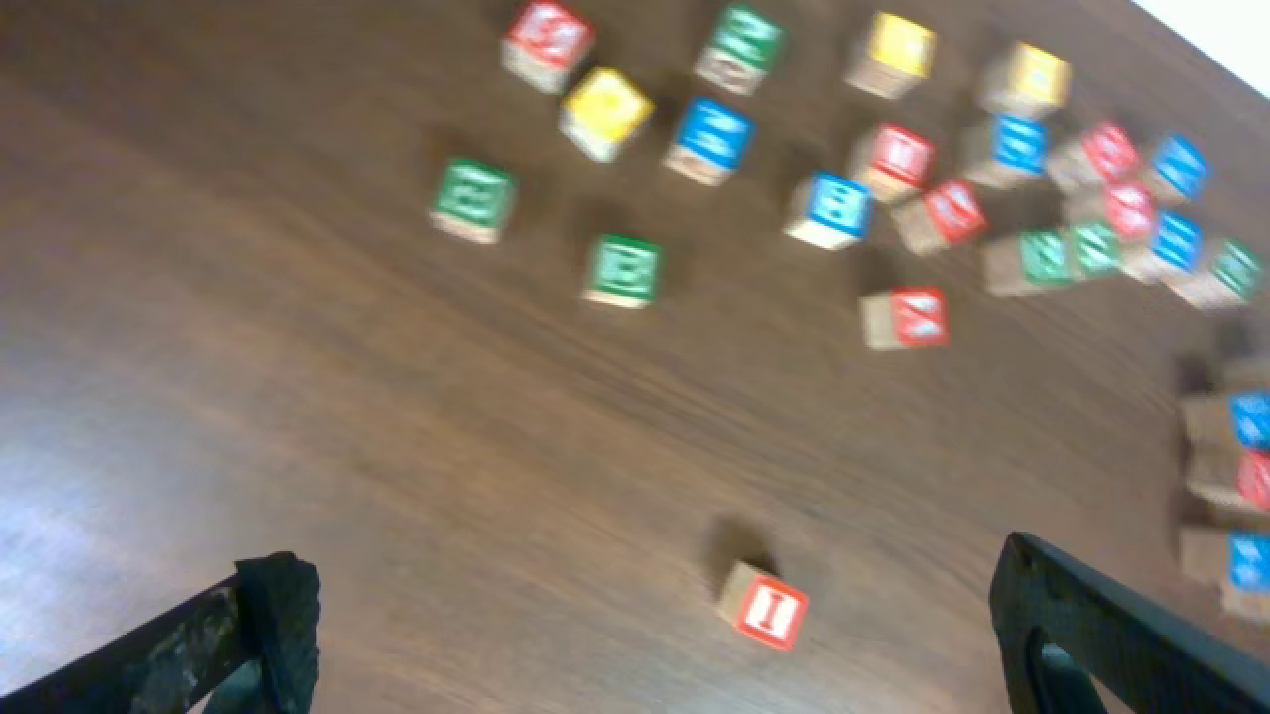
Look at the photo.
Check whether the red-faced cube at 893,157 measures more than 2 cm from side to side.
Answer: Yes.
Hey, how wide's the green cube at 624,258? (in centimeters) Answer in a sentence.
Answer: From the image, the width of the green cube at 624,258 is estimated at 3.4 cm.
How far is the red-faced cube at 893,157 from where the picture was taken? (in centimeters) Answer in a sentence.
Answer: In camera coordinates, the red-faced cube at 893,157 has a depth of 36.6 cm.
